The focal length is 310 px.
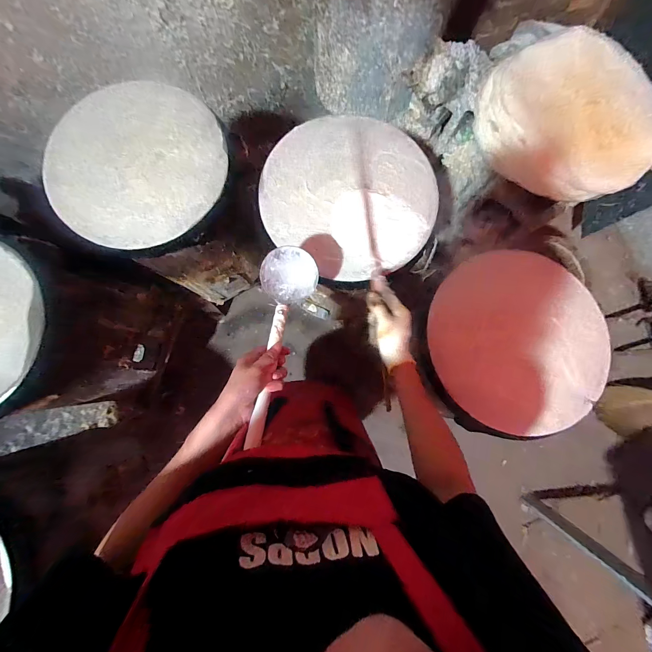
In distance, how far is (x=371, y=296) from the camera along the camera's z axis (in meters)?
0.553

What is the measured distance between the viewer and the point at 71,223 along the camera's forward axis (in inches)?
24.73

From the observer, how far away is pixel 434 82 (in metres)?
0.818

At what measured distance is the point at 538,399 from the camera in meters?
0.616

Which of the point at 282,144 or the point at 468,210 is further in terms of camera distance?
the point at 468,210

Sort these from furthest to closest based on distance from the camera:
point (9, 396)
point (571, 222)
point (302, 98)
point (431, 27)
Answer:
point (571, 222), point (302, 98), point (431, 27), point (9, 396)

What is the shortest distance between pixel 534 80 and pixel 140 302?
4.365 ft

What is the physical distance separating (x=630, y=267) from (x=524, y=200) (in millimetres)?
1183

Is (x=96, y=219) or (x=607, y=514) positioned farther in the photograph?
(x=607, y=514)

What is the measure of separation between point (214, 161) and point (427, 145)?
693 mm

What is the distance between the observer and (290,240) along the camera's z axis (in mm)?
639

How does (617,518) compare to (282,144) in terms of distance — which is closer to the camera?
(282,144)

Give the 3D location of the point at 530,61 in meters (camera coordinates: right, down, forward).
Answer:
(0.455, -0.589, 0.684)

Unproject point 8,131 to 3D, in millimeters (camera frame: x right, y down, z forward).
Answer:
(-1220, -746, 1178)

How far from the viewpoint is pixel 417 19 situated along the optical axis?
28.87 inches

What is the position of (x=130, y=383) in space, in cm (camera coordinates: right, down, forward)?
(-63.4, 18.8, 99.5)

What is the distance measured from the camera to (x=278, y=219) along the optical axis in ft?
2.107

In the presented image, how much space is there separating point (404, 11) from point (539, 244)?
855mm

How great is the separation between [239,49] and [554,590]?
2.339 metres

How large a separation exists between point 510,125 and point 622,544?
5.873 feet

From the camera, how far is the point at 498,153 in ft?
2.287

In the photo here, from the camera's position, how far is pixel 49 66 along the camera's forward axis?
3.003 ft

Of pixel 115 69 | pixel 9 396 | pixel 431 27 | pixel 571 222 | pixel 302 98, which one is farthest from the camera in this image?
pixel 571 222
